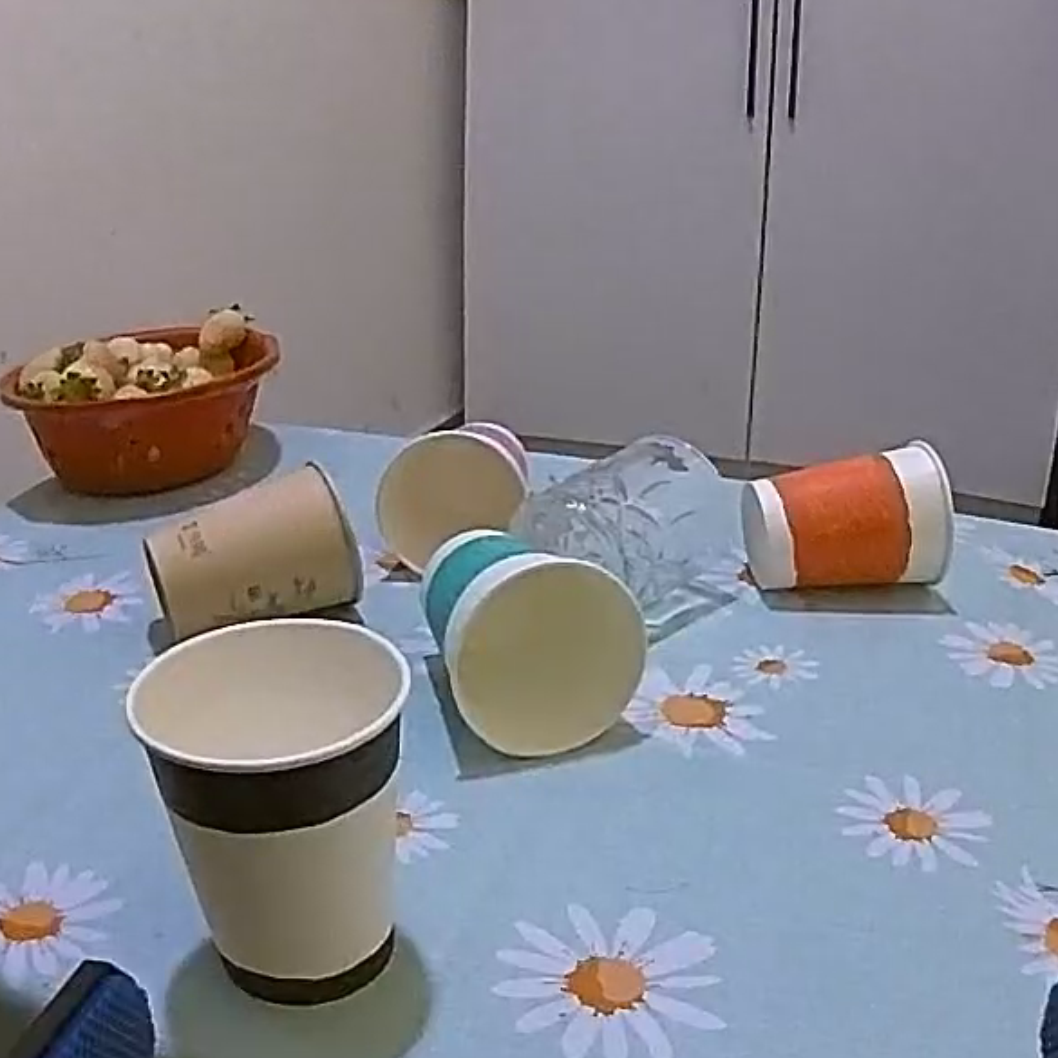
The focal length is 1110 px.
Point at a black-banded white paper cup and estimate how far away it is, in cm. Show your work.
Position in the image: (264, 729)
Edge pixels: (250, 993), (271, 621)
Apparent span = √((271 − 250)² + (993 − 621)²) = 373 px
Real span ≈ 10.6 cm
Distance from the camera = focal length × real span / apparent span = 1110 × 10.6 / 373 = 31.5 cm
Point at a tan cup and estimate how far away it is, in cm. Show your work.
Position in the image: (275, 550)
Edge pixels: (154, 592), (349, 527)
Apparent span = √((349 − 154)² + (592 − 527)²) = 206 px
Real span ≈ 9.1 cm
Distance from the camera = focal length × real span / apparent span = 1110 × 9.1 / 206 = 49.0 cm
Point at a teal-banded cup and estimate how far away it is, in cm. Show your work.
Position in the image: (536, 632)
Edge pixels: (443, 664), (634, 602)
Apparent span = √((634 − 443)² + (664 − 602)²) = 201 px
Real span ≈ 7.3 cm
Distance from the camera = focal length × real span / apparent span = 1110 × 7.3 / 201 = 40.3 cm
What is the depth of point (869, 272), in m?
1.62
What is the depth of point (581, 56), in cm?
157.6
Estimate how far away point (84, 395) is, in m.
0.59
